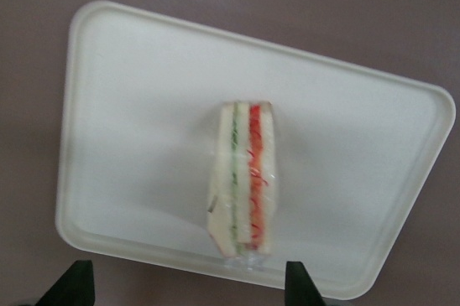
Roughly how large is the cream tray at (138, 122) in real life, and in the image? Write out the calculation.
Physical size ≈ 38.8 cm
Edges: (62, 117), (411, 206)
Size in pixels = √((411 - 62)² + (206 - 117)²) = 360 px
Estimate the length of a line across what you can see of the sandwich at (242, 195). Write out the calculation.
Physical size ≈ 14.7 cm
Edges: (236, 259), (251, 103)
Size in pixels = √((251 - 236)² + (259 - 103)²) = 157 px
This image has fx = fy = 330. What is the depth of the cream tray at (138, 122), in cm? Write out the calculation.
Depth = focal length × physical size / size in pixels = 330 × 38.8 / 360 = 35.6 cm
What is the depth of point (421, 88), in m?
0.32
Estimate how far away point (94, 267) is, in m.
0.39
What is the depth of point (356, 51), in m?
0.31
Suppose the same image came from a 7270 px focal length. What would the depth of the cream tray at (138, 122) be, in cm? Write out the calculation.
Depth = focal length × physical size / size in pixels = 7270 × 38.8 / 360 = 783.5 cm
